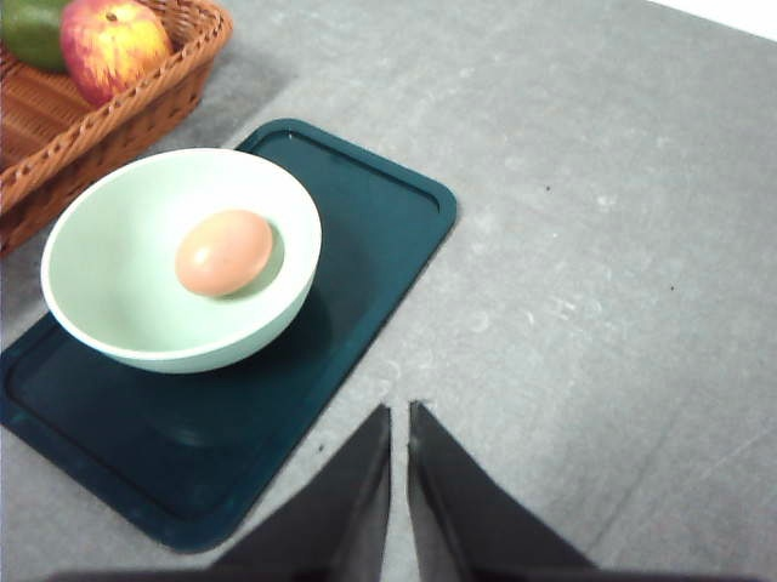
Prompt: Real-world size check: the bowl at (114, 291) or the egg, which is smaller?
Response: The egg

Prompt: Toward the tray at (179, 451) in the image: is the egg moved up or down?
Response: Down

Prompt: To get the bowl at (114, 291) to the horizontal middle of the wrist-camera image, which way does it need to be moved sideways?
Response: Right

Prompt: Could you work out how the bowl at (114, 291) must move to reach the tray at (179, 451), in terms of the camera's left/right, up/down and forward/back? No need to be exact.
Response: Right: 5 cm / down: 8 cm / back: 3 cm

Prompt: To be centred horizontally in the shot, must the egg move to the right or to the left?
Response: Right

